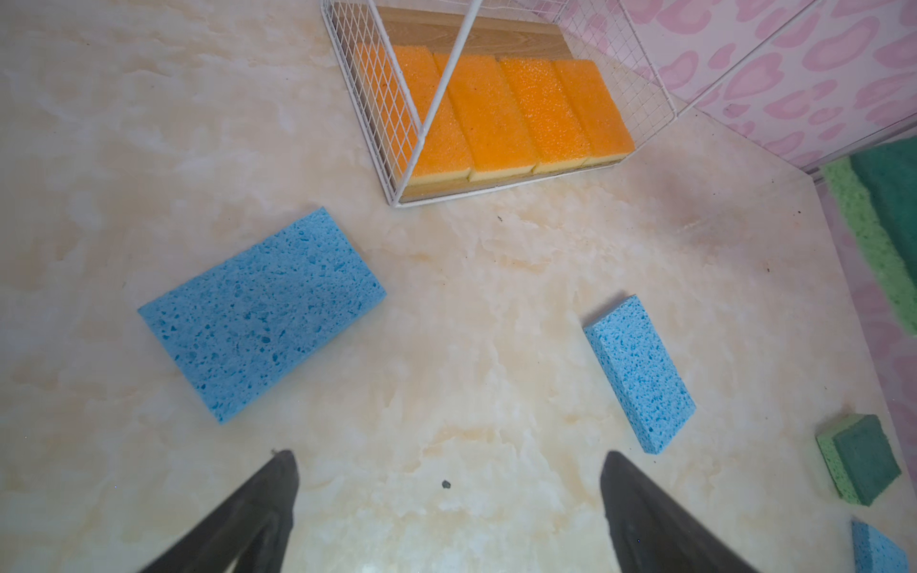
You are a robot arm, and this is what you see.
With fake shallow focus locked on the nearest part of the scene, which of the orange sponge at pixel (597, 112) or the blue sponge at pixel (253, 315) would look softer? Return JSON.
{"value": "the orange sponge"}

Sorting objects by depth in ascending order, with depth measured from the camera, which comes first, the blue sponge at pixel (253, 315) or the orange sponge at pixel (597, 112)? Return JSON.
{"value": "the blue sponge"}

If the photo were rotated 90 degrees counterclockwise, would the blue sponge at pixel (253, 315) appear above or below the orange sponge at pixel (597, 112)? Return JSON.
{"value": "below"}

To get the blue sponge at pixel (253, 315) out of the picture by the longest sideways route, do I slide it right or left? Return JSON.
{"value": "right"}

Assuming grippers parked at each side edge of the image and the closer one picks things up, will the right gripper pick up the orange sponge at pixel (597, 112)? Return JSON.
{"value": "yes"}

